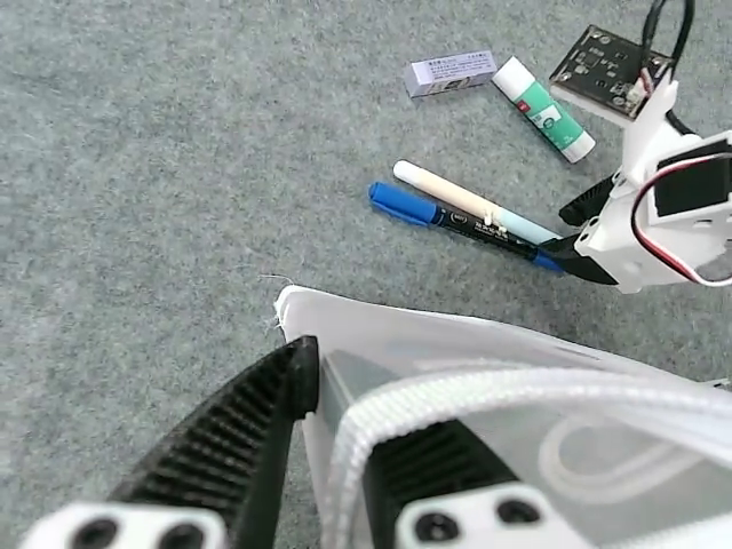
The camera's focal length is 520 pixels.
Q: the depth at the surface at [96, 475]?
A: Approximately 24 centimeters.
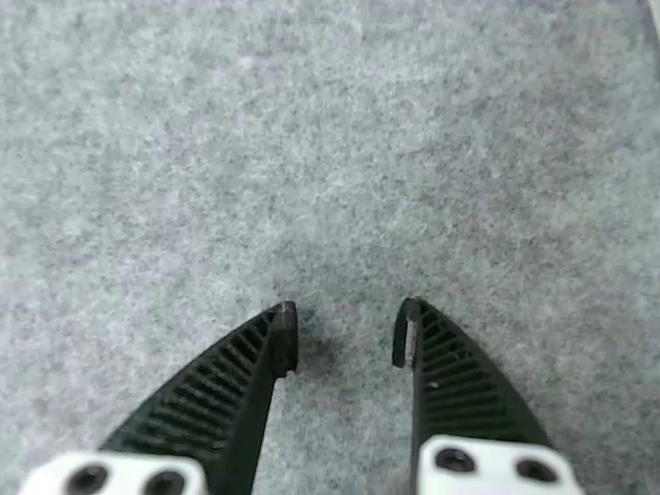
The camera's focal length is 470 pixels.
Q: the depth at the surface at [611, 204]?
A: Approximately 12 centimeters.
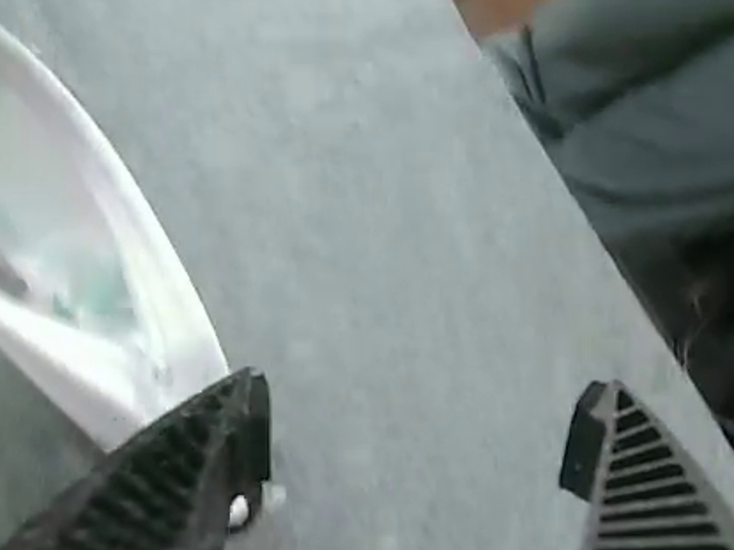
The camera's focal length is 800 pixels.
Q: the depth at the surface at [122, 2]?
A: Approximately 44 centimeters.
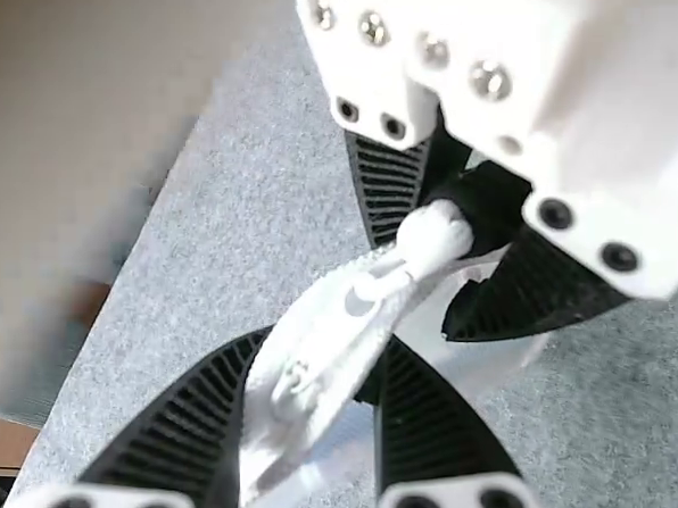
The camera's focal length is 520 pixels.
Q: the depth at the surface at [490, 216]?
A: Approximately 12 centimeters.
